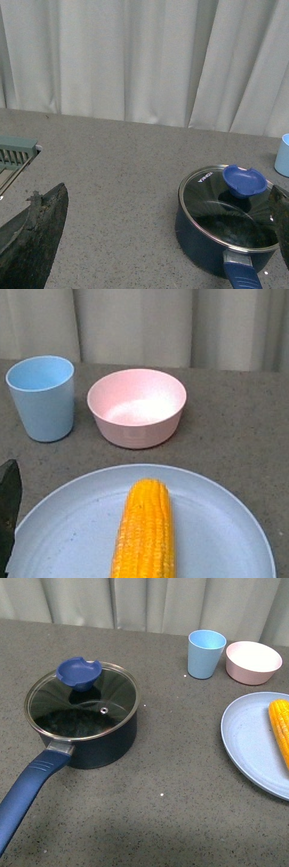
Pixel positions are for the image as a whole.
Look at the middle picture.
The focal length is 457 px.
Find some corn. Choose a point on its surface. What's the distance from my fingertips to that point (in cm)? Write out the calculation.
Where the fingertips would meet: at (197, 471), depth ≈ 10.0 cm
Corn: at (141, 557), depth ≈ 34.9 cm
Forward = object depth - fingertip depth = 34.9 - 10.0 = 24.9 cm
Right of the fingertips ≈ -2.4 cm
Down from the fingertips ≈ 12.3 cm
Distance = √(forward² + right² + down²) = √(24.9² + (-2.4)² + 12.3²) = 27.9 cm
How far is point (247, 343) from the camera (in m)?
0.675
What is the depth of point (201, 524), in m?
0.429
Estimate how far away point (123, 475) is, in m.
0.463
